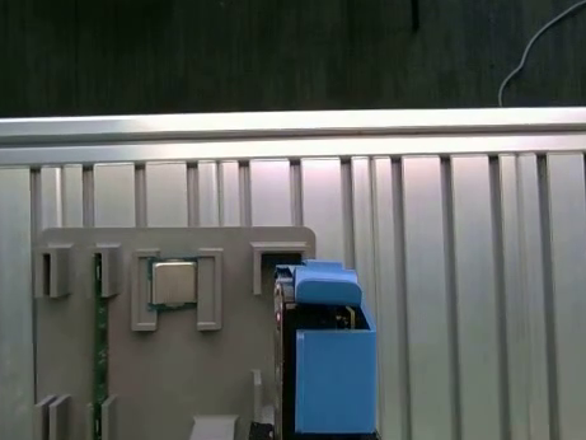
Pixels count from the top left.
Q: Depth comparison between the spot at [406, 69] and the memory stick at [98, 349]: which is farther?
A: The spot at [406, 69]
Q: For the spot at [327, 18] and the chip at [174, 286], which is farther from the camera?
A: The spot at [327, 18]
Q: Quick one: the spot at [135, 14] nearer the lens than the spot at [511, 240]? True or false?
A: False
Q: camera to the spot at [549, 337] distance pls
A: 39.6 centimetres
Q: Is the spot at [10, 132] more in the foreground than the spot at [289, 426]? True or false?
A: False
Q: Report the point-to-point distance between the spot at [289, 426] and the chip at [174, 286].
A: 24.8 centimetres
